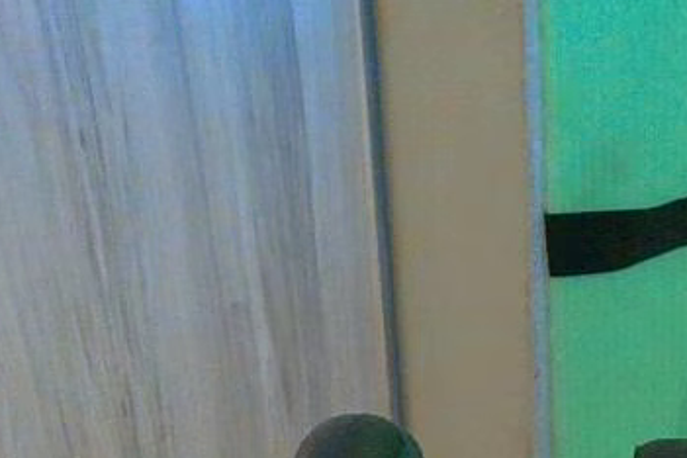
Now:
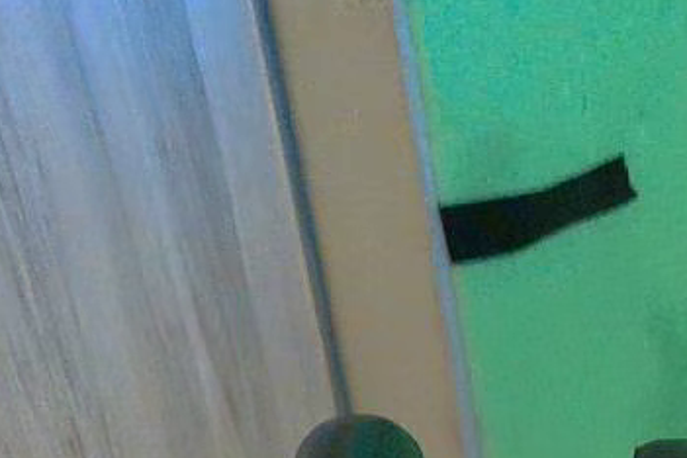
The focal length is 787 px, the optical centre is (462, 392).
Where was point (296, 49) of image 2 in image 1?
[394, 34]
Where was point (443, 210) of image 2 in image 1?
[547, 217]
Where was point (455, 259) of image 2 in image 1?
[552, 269]
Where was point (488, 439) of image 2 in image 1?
[562, 457]
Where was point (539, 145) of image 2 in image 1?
[654, 161]
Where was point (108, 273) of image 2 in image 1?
[180, 240]
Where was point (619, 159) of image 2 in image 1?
out of view
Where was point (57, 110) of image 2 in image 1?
[149, 71]
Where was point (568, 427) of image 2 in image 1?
hidden
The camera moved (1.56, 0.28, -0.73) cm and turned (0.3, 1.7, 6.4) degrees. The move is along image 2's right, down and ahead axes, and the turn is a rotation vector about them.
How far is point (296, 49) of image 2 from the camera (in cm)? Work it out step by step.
Match in image 1: (394, 34)
Lens distortion: small
Without the rotation = (394, 34) rotated by (-0.3, -1.7, -6.4) degrees = (331, 49)
Parallax in x = 331 - 296 = 35 px
Pixels from centre = 331 - 462 = -131 px
Depth = (focal length * move right - pixels from centre * move ahead) / parallax = (787 * 1.56 - (-131) * (-0.73)) / 35 = (1227.72 - 95.63) / 35 = 1132.09 / 35 = 32.3 cm
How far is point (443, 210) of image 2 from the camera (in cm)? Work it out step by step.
Match in image 1: (547, 217)
Lens distortion: small
Without the rotation = (547, 217) rotated by (-0.3, -1.7, -6.4) degrees = (504, 215)
Parallax in x = 504 - 443 = 61 px
Pixels from centre = 504 - 462 = 42 px
Depth = (focal length * move right - pixels from centre * move ahead) / parallax = (787 * 1.56 - 42 * (-0.73)) / 61 = (1227.72 - (-30.66)) / 61 = 1258.38 / 61 = 20.6 cm
